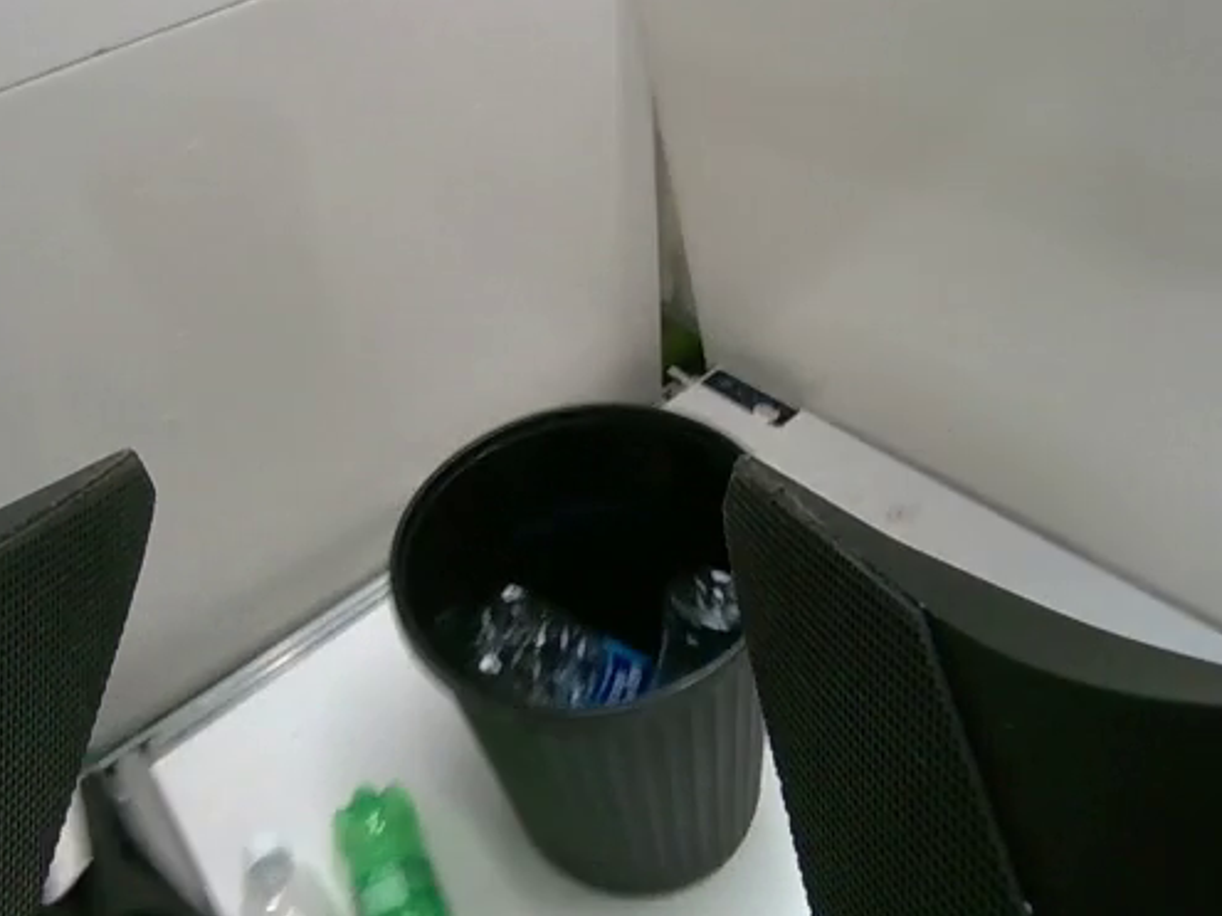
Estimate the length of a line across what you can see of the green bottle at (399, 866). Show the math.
Real size ≈ 5.4 cm
Edges: (352, 880), (428, 859)
Size in the image = √((428 - 352)² + (880 - 859)²) = 79 px
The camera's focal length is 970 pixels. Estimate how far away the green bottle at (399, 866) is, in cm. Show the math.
Distance from the camera = focal length · real size / size in the image = 970 · 5.4 / 79 = 66.3 cm
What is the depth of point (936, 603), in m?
0.09
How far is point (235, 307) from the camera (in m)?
0.76
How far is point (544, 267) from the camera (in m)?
0.93
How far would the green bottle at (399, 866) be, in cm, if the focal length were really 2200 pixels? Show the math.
Distance from the camera = focal length · real size / size in the image = 2200 · 5.4 / 79 = 150.4 cm
